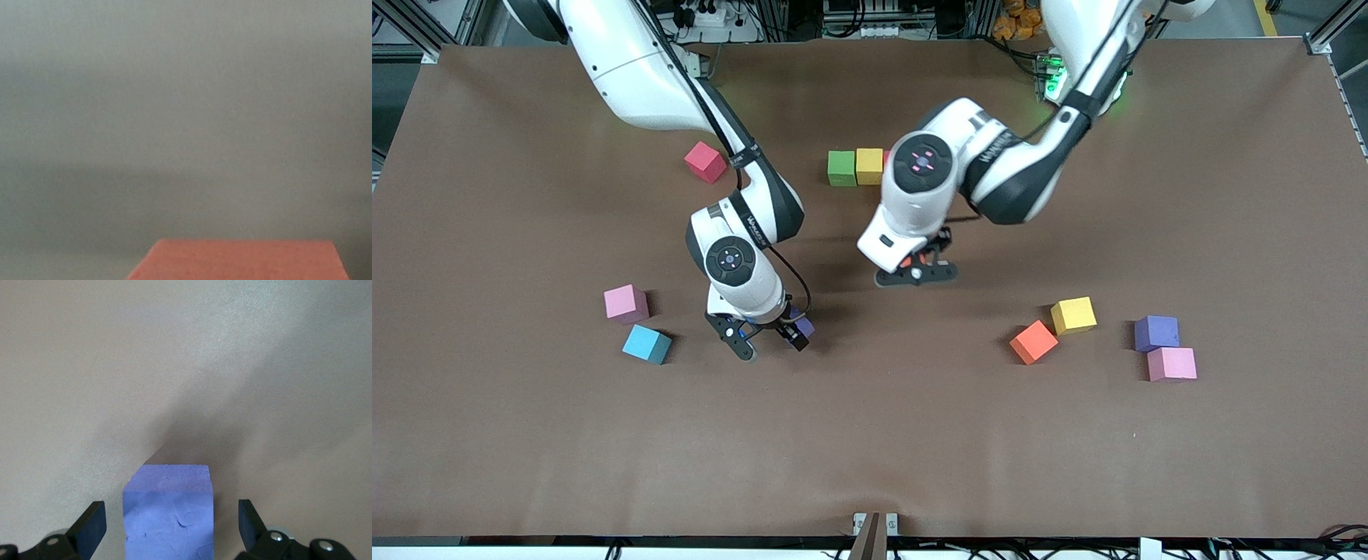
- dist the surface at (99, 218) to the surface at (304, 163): 15.1 cm
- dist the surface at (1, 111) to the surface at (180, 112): 12.2 cm
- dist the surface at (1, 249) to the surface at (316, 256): 29.9 cm
